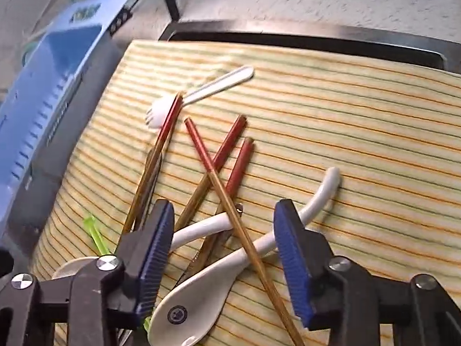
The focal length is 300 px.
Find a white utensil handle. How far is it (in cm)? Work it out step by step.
Position in the image: (241, 75)
Edges: (183, 100), (253, 69)
Span in pixels = sqrt((253 - 183)^2 + (100 - 69)^2) = 77 px
True span ≈ 7.0 cm
Distance from the camera = focal length * true span / span in pixels = 300 * 7.0 / 77 = 27.3 cm
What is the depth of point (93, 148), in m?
0.290
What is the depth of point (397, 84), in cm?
19.5
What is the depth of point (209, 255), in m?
0.196
